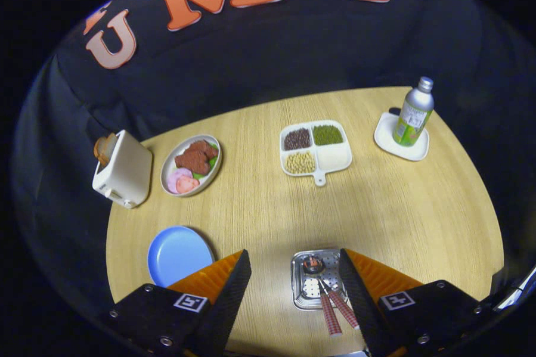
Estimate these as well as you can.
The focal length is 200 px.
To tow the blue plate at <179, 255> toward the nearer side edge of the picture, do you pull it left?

yes

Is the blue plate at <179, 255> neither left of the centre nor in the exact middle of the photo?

no

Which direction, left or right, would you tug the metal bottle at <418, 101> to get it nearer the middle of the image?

left

